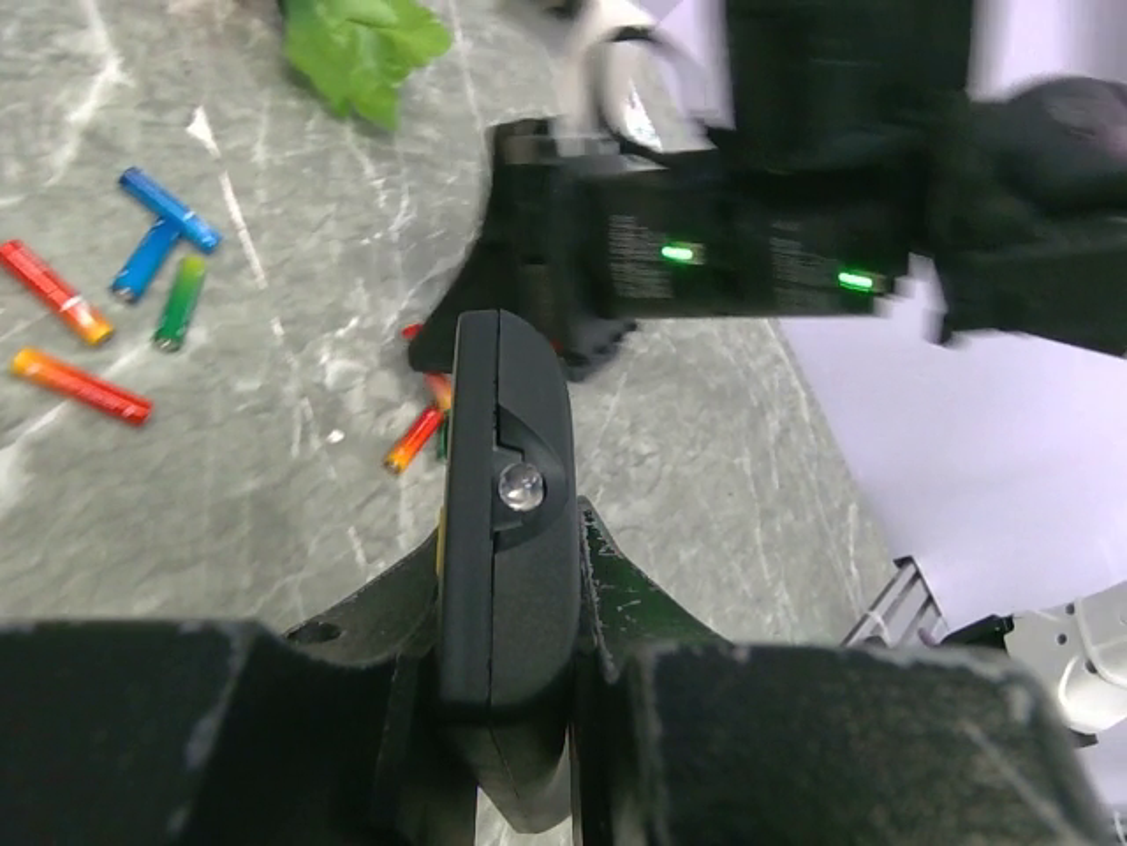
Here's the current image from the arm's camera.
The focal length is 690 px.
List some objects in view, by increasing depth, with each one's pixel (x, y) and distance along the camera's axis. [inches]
1. orange battery: [34, 365]; 9.1 in
2. orange battery: [41, 279]; 9.6 in
3. blue battery: [132, 282]; 10.5 in
4. green battery: [176, 314]; 10.8 in
5. blue battery: [138, 184]; 11.2 in
6. orange battery: [427, 423]; 13.6 in
7. green leaf: [358, 55]; 15.4 in

